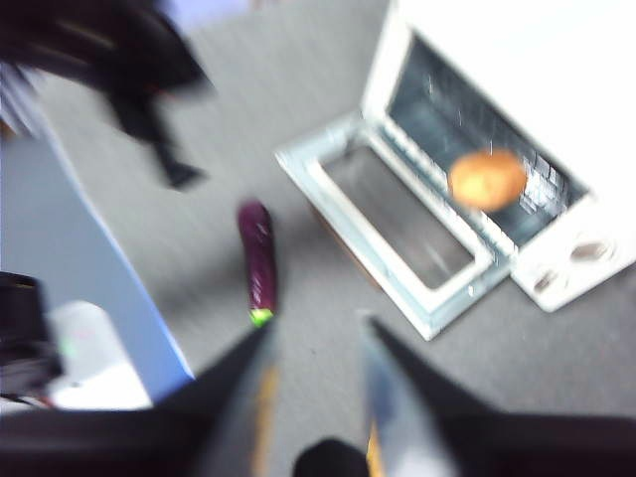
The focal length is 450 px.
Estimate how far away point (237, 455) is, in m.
0.081
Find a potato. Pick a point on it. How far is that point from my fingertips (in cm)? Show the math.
Where the fingertips would meet: at (325, 323), depth ~ 13.4 cm
Potato: at (485, 179), depth ~ 49.3 cm
Ahead = object depth - fingertip depth = 49.3 - 13.4 = 35.9 cm
Right of the fingertips ~ 17.5 cm
Down from the fingertips ~ -8.9 cm
Total distance = sqrt(ahead**2 + right**2 + down**2) = sqrt(35.9**2 + 17.5**2 + (-8.9)**2) = 40.9 cm
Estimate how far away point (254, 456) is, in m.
0.095
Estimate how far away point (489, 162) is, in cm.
50.3
